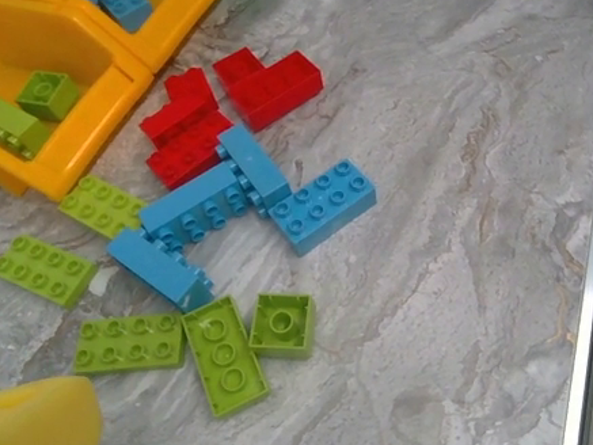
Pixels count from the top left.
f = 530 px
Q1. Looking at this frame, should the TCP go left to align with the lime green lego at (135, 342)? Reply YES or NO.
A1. YES

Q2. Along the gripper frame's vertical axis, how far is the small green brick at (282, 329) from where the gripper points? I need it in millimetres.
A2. The gripper's vertical error to the small green brick at (282, 329), expressed in its own frame, is 124 millimetres down.

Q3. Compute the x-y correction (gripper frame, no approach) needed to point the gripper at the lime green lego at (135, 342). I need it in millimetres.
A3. The in-plane displacement from the gripper axis to the lime green lego at (135, 342) amounts to 132 millimetres left and 133 millimetres down.

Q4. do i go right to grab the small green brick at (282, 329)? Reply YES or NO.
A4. NO

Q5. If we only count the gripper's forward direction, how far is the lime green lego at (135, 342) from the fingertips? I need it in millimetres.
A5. The lime green lego at (135, 342) is 176 millimetres ahead.

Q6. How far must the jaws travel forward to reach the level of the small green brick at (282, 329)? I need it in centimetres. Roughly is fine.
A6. About 18 centimetres along the axis.

